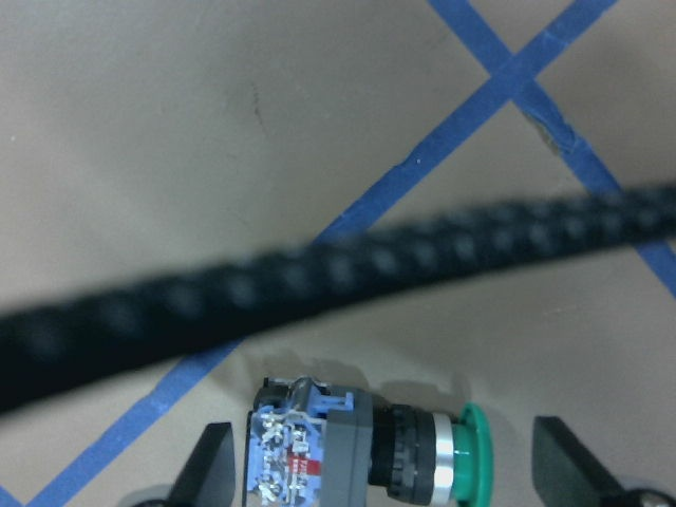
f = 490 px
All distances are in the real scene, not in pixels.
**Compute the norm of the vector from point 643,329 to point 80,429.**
21.4 centimeters

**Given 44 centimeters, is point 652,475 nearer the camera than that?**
Yes

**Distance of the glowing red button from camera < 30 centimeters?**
No glowing red button in this image

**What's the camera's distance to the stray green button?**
15.5 centimeters

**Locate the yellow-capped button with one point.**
No yellow-capped button in view

